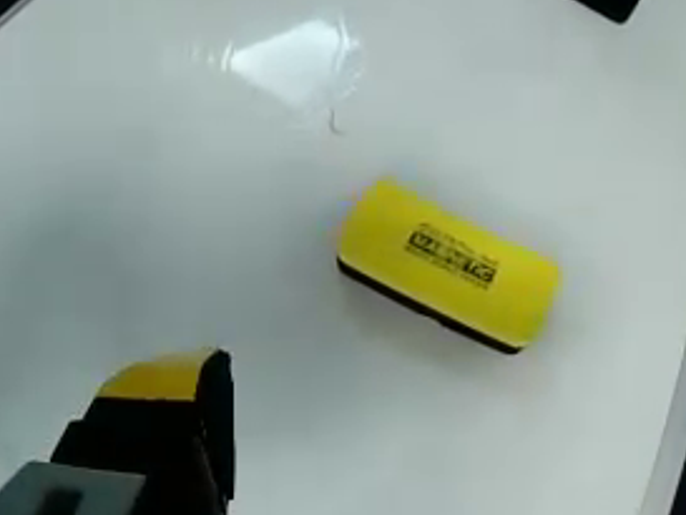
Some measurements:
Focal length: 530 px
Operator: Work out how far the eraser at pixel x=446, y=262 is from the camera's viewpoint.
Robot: Estimated at 0.260 metres.
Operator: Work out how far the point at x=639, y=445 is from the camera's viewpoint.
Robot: Estimated at 0.239 metres.
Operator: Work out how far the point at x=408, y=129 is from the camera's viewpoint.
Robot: Estimated at 0.324 metres.
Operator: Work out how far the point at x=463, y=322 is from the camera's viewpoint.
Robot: Estimated at 0.249 metres.
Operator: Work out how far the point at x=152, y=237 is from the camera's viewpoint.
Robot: Estimated at 0.295 metres.
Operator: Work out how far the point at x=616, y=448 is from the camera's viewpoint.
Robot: Estimated at 0.240 metres.
